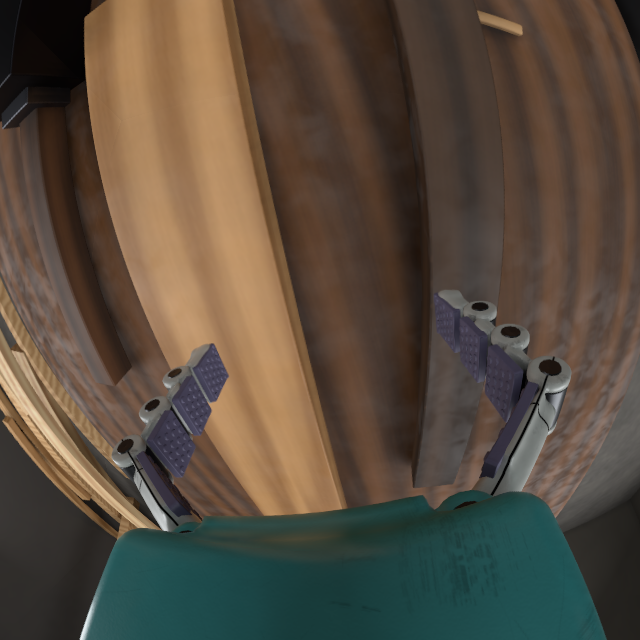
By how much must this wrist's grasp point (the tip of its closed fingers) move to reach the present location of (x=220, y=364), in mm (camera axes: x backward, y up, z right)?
(-2, -15, -56)

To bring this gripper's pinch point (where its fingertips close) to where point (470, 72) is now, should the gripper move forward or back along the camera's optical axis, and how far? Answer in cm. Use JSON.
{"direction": "back", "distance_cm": 4.4}

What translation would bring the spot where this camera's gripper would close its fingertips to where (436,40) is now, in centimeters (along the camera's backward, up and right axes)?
(5.0, 16.1, 6.1)

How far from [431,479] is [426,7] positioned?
0.406 metres

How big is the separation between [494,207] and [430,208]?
0.040m

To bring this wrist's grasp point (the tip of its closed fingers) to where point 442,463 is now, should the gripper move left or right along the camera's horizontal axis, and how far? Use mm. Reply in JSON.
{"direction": "right", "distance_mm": 125}

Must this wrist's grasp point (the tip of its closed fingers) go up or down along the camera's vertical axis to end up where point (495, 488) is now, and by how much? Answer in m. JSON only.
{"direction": "down", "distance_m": 0.030}

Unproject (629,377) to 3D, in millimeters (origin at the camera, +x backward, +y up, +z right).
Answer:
(-223, -74, 400)

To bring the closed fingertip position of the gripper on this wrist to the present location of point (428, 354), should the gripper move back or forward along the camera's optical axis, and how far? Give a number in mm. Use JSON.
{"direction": "forward", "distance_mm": 50}

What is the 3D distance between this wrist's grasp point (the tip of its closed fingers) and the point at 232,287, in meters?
0.089

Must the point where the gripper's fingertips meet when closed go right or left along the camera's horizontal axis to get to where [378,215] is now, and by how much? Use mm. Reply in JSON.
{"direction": "right", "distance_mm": 38}

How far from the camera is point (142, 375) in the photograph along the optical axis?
0.304 m

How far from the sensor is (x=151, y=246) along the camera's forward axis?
19.3 cm

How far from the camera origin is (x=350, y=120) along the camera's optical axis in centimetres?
16.3

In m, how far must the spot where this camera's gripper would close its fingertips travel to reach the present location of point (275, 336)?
0.077

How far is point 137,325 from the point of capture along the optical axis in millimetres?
268

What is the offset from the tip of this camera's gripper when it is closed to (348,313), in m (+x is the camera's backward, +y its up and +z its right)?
(-0.083, 0.014, 0.020)

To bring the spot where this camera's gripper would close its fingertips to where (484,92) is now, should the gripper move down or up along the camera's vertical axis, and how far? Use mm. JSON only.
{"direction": "up", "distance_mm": 135}

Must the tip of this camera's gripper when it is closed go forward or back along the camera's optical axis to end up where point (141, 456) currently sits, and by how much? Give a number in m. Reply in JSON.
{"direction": "back", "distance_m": 0.070}

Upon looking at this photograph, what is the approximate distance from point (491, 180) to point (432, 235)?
1.97 inches
